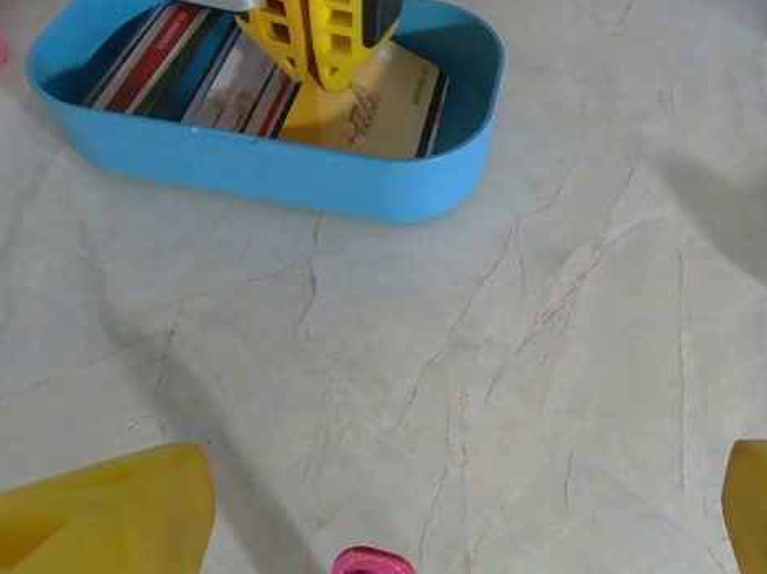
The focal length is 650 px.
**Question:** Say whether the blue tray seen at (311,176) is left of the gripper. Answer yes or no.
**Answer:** yes

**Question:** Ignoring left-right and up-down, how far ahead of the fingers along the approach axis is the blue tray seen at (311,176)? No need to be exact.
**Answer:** Approx. 16cm.

